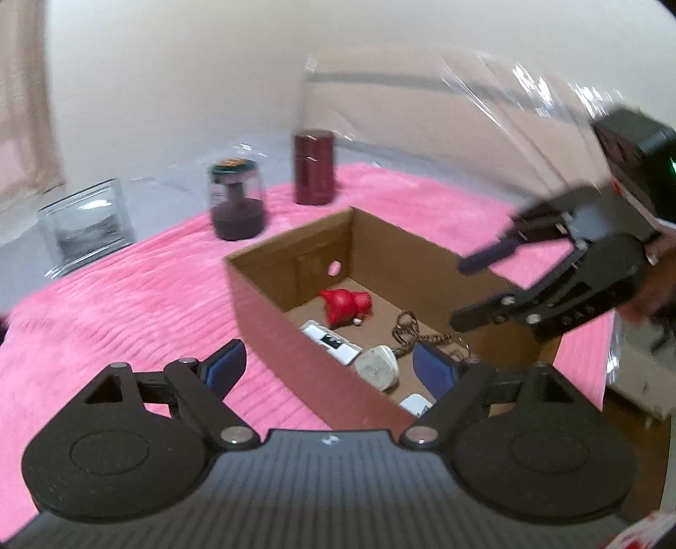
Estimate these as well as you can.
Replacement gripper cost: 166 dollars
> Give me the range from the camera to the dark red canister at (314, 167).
Roughly 0.753 m from the viewpoint.
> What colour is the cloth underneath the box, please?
Bright pink
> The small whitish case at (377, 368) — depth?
Somewhere near 0.337 m.
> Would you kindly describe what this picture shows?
Black robot grippers are positioned around an open box of small items on a covered surface, with a jar and a canister standing behind it.
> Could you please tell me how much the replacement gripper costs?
The replacement gripper costs 166 dollars.
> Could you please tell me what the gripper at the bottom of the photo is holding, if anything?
The gripper at the bottom isn't holding anything.
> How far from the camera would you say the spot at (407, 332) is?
About 0.421 m from the camera.
